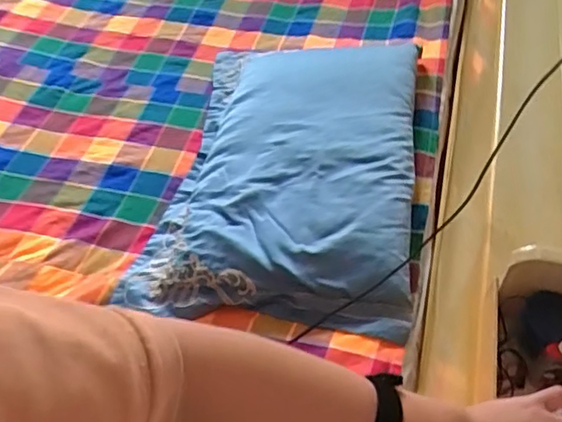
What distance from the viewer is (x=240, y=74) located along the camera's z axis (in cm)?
139.5

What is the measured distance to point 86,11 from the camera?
1.57 metres

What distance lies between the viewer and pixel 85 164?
1234 millimetres

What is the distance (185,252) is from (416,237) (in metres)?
0.41

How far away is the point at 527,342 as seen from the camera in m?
0.60

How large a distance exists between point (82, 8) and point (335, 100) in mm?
825

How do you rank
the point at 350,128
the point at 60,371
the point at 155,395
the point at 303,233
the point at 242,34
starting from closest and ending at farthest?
the point at 60,371 → the point at 155,395 → the point at 303,233 → the point at 350,128 → the point at 242,34

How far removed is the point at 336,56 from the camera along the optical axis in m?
1.38

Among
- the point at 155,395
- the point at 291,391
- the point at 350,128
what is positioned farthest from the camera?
the point at 350,128

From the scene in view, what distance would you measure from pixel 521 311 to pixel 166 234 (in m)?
0.69

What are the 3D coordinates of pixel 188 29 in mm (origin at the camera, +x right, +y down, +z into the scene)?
(-242, -477, 1553)

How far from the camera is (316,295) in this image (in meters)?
0.97

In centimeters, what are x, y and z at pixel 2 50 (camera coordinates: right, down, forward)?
(-65.1, -37.5, 140.6)

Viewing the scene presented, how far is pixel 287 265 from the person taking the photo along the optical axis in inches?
38.55

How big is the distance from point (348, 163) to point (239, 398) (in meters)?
0.80

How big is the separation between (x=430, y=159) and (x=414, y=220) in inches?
6.92

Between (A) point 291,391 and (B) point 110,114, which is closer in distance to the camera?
(A) point 291,391

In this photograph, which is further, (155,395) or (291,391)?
(291,391)

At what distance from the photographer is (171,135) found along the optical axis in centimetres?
128.8

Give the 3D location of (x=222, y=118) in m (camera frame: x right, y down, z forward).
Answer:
(-0.128, -0.203, 1.296)

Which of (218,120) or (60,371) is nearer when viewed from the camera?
(60,371)

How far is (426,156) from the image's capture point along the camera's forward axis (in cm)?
120.8

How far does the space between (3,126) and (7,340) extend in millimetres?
1154
